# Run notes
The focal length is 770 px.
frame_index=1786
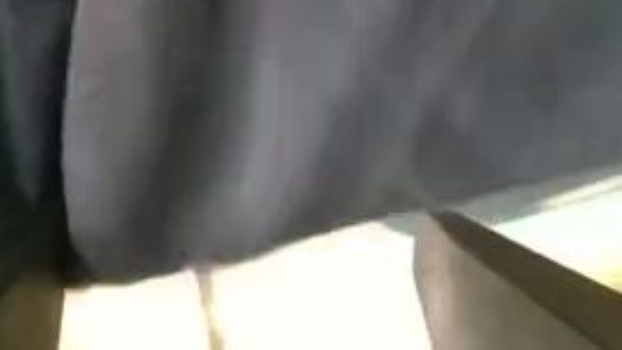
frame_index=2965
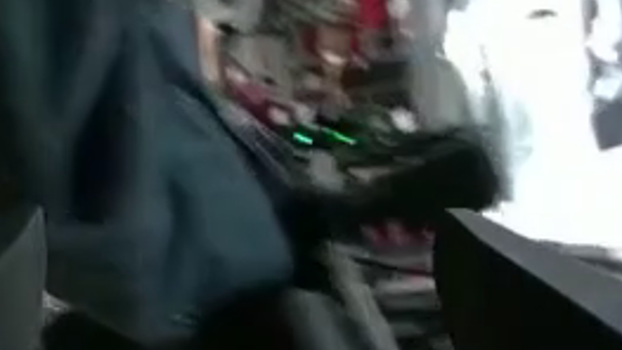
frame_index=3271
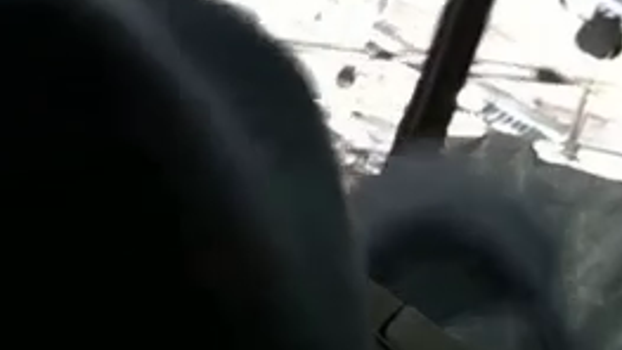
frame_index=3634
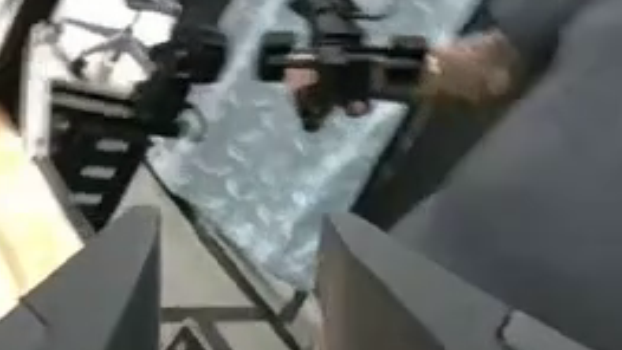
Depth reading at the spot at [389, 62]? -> The depth is 30.5 in.
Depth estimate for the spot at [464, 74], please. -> The spot at [464, 74] sits about 32.3 in away.
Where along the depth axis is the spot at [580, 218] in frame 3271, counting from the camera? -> 93.2 in, roughly.
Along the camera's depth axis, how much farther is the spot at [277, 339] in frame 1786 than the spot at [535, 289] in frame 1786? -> by 18.6 in
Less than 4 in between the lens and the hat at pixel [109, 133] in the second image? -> no
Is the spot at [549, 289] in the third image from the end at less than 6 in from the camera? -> yes
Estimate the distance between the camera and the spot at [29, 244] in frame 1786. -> Around 3.5 in.
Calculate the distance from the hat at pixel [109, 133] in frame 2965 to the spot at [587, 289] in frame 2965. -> ~4.2 in
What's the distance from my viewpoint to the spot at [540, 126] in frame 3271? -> It's about 145.8 in away.
